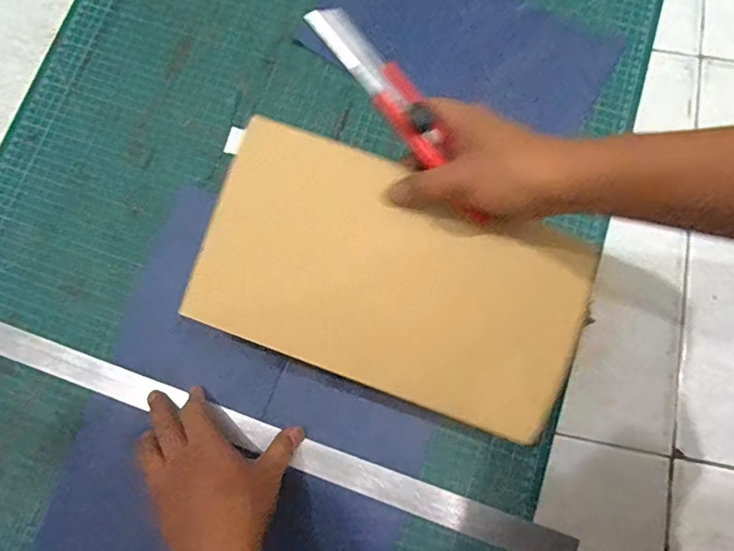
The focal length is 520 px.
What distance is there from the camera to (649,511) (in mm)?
465

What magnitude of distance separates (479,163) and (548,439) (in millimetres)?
263

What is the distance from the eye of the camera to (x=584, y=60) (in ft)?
1.796

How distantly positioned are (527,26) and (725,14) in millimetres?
205

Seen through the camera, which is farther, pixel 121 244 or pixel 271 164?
pixel 121 244

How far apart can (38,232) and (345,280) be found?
31.7 centimetres

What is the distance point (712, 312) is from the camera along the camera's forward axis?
50.7cm

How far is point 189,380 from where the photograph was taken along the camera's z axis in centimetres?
46.3

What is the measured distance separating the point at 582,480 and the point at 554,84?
0.382 metres

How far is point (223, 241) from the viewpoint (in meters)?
0.397

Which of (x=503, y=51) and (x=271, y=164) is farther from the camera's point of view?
(x=503, y=51)

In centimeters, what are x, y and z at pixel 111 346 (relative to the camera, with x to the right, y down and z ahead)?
(-24.0, 6.6, 46.8)

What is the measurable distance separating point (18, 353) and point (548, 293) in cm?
47.4

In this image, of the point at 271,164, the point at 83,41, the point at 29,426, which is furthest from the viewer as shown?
the point at 83,41

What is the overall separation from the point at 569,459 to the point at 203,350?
34.5 centimetres

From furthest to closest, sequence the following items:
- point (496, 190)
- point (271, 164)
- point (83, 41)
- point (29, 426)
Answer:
point (83, 41) > point (29, 426) > point (271, 164) > point (496, 190)

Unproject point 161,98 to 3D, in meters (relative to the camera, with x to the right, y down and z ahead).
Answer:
(-0.212, -0.183, 0.520)

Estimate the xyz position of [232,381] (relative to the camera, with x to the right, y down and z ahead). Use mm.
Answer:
(-124, 98, 468)

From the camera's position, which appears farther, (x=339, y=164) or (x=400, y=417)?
(x=400, y=417)

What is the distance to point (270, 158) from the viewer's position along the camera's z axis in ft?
1.296

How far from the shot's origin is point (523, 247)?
1.354 ft

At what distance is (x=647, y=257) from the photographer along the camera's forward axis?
1.679 feet

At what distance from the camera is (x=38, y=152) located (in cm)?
50.5
